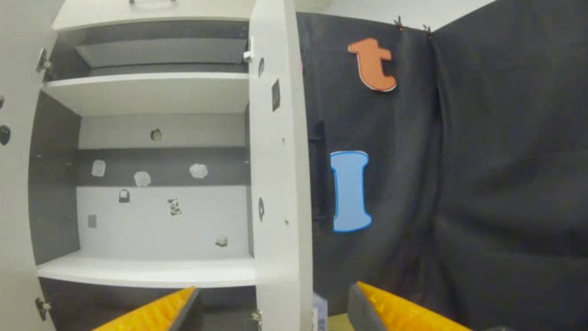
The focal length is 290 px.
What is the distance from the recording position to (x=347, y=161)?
999 millimetres

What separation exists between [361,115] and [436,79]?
1.589 ft

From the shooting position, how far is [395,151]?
105.9 cm

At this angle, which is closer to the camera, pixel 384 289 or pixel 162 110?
pixel 162 110

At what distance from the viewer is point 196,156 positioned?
31.62 inches

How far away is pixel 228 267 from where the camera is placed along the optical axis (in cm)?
57.9

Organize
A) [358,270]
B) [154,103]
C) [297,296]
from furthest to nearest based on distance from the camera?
[358,270] → [154,103] → [297,296]

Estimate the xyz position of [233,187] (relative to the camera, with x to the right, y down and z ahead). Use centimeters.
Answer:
(-18.1, 7.5, 83.4)

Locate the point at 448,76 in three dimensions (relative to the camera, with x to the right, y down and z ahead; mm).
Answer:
(705, -457, 1096)

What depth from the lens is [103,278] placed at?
418 millimetres

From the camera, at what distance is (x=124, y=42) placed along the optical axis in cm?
58.8

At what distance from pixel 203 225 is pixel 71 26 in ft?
2.404

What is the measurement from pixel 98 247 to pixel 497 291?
137.1 centimetres

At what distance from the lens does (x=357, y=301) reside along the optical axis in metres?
0.137

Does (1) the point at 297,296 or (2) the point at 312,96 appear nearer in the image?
(1) the point at 297,296

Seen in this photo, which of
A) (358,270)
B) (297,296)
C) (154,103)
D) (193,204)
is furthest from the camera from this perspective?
(358,270)

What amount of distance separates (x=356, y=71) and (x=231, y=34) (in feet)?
1.932

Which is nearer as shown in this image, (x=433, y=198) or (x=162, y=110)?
(x=162, y=110)

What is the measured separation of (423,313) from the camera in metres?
0.105

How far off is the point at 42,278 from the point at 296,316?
0.555 metres

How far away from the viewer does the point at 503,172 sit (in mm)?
827

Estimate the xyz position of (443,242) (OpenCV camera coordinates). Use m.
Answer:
(0.637, 0.359, 1.041)

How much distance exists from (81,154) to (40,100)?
0.926 feet
